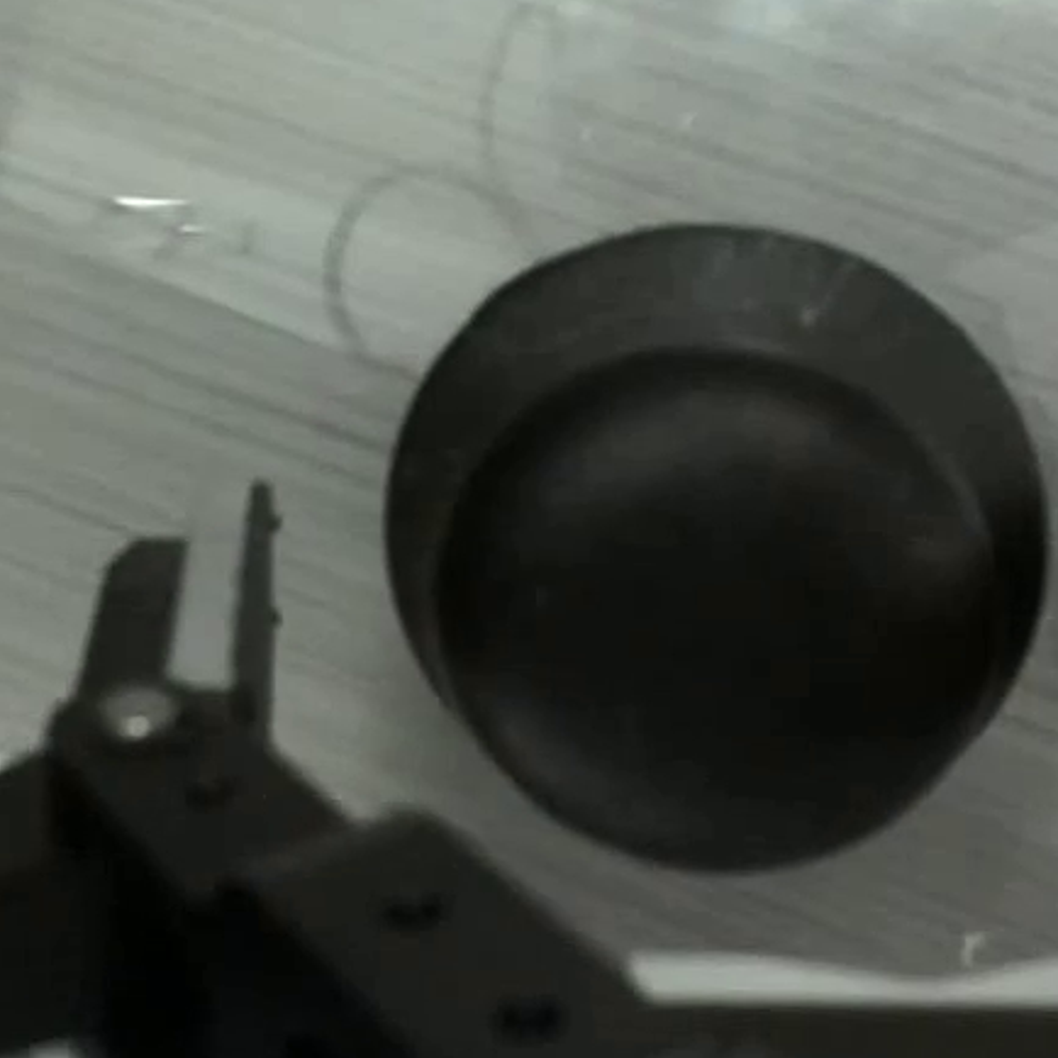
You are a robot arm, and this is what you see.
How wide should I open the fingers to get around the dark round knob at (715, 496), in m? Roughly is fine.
The dark round knob at (715, 496): about 0.06 meters.

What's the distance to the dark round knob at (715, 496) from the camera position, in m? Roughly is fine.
Approximately 0.14 meters.

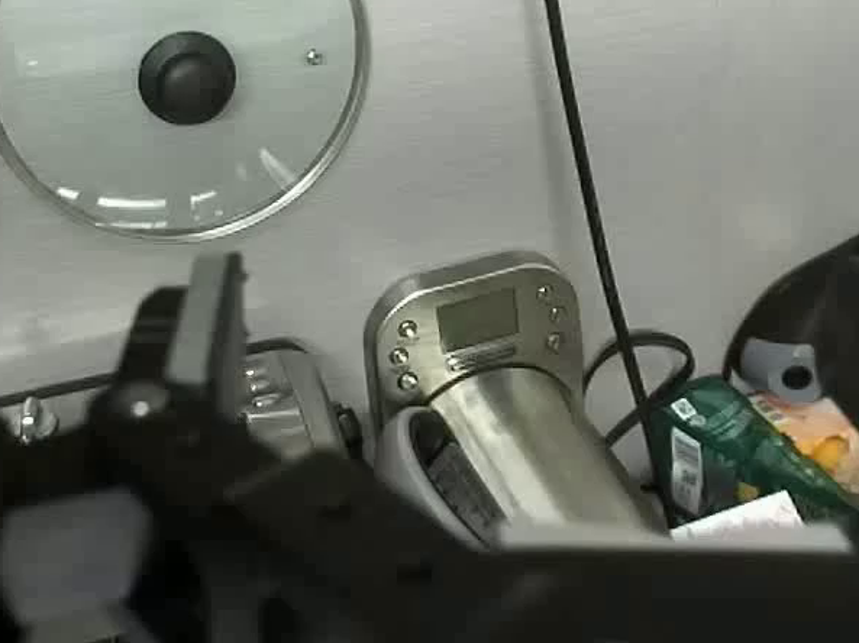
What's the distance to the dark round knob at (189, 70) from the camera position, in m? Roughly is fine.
Approximately 0.64 meters.

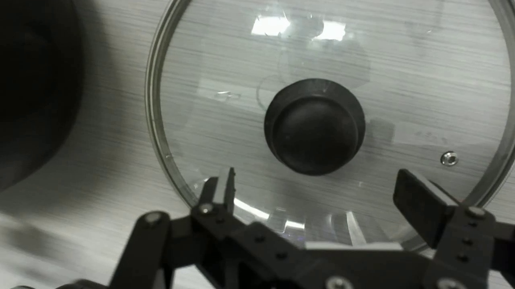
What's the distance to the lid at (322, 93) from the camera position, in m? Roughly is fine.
Approximately 0.16 meters.

